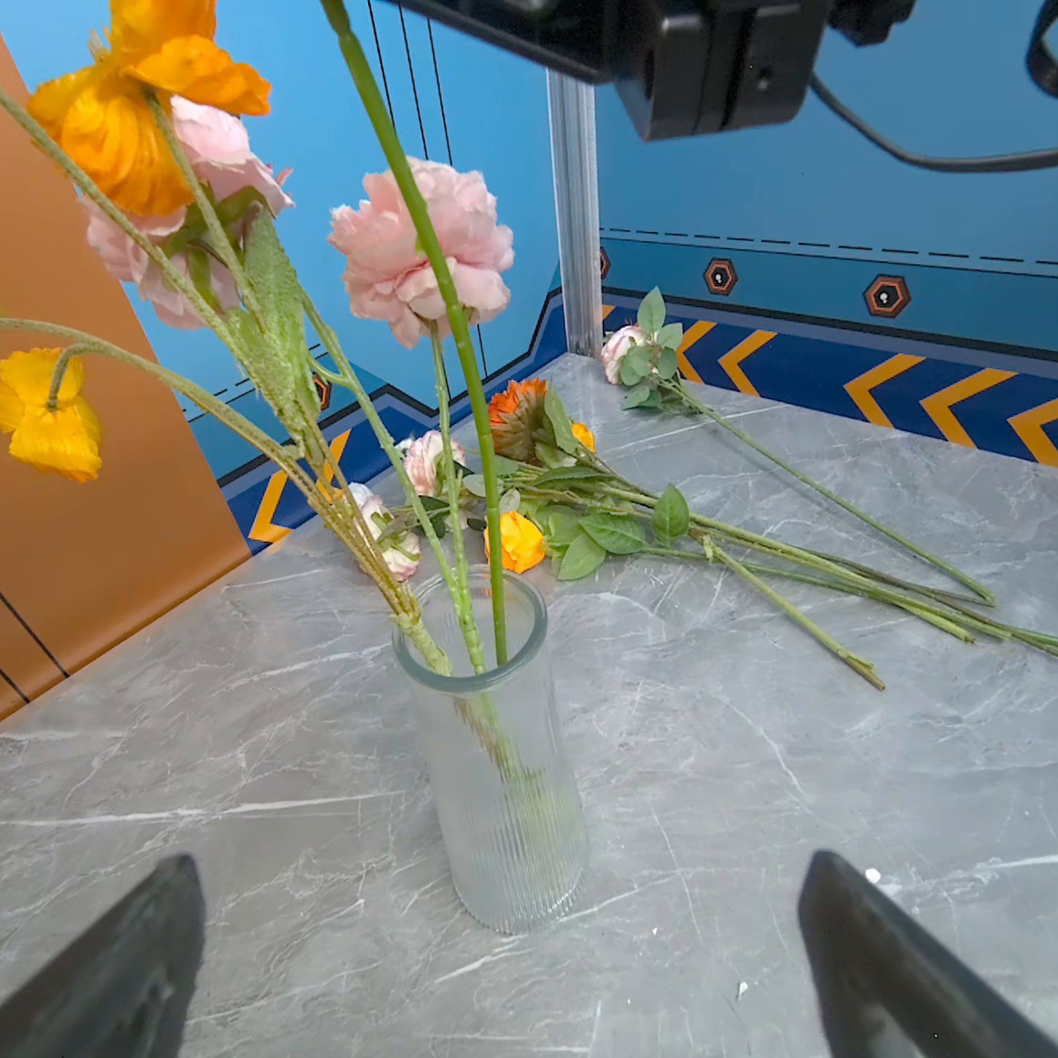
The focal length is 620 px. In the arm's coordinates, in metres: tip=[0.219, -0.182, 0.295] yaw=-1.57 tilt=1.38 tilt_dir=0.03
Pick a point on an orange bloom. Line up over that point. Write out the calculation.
Orange bloom: pixel (163, 55)
Going straight down, the gripper lands: below the picture
Offset right in the picture ≈ -0.083 m
Offset up in the picture ≈ 0.178 m
Picture right, in the arm's axes = (cos(yaw), sin(yaw)) = (cos(-1.57), sin(-1.57)) = (0.001, -1.000)
Picture up, in the arm's axes = (-sin(yaw), cos(yaw)) = (1.000, 0.001)
Move = offset right × picture right + offset up × picture up = -0.083 × (0.001, -1.000) + 0.178 × (1.000, 0.001) = (0.178, 0.083) m
Goal = tip + move = (0.219, -0.182) + (0.178, 0.083) = (0.397, -0.099) m
Length of the move = √(0.178² + 0.083²) = 0.196 m
Lined up to begin with (within 0.02 m)? 0.196 ≥ 0.02, so no
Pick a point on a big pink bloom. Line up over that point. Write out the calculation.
Big pink bloom: pixel (388, 276)
Going straight down, the gripper lands: below the picture
Offset right in the picture ≈ -0.039 m
Offset up in the picture ≈ 0.211 m
Picture right, in the arm's axes = (cos(yaw), sin(yaw)) = (cos(-1.57), sin(-1.57)) = (0.001, -1.000)
Picture up, in the arm's axes = (-sin(yaw), cos(yaw)) = (1.000, 0.001)
Move = offset right × picture right + offset up × picture up = -0.039 × (0.001, -1.000) + 0.211 × (1.000, 0.001) = (0.211, 0.039) m
Goal = tip + move = (0.219, -0.182) + (0.211, 0.039) = (0.430, -0.143) m
Length of the move = √(0.211² + 0.039²) = 0.215 m
Lined up to begin with (within 0.02 m)? 0.215 ≥ 0.02, so no
